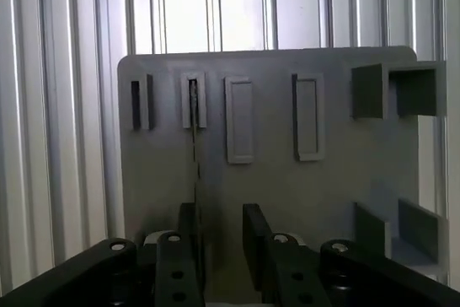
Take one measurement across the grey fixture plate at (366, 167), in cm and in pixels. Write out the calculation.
True size ≈ 20.7 cm
Edge pixels: (123, 181), (417, 170)
Size in pixels = sqrt((417 - 123)^2 + (181 - 170)^2) = 294 px
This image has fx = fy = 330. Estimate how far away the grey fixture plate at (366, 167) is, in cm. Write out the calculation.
Depth = focal length * true size / size in pixels = 330 * 20.7 / 294 = 23.2 cm
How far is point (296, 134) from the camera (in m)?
0.223
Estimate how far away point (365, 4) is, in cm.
23.4
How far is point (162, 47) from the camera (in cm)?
23.7
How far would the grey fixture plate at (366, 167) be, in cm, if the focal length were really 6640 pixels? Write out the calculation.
Depth = focal length * true size / size in pixels = 6640 * 20.7 / 294 = 467.5 cm
